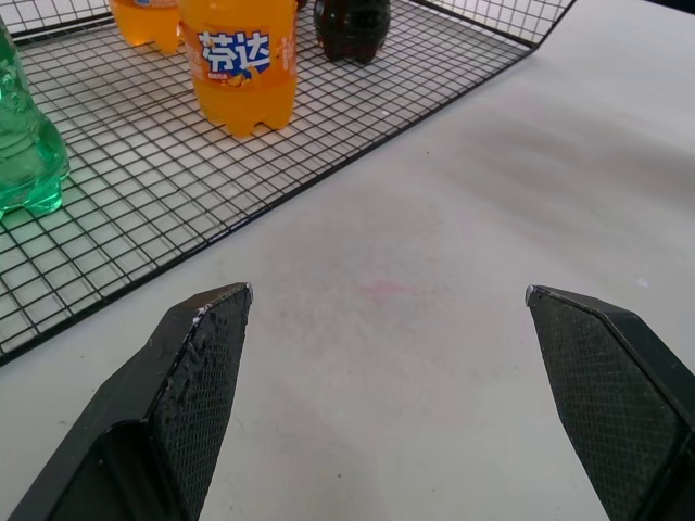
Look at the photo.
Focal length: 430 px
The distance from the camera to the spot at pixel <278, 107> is 0.26 m.
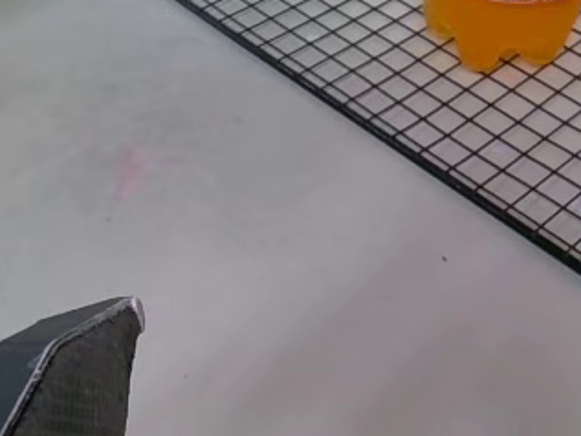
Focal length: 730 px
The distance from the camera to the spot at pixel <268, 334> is 0.21 m.
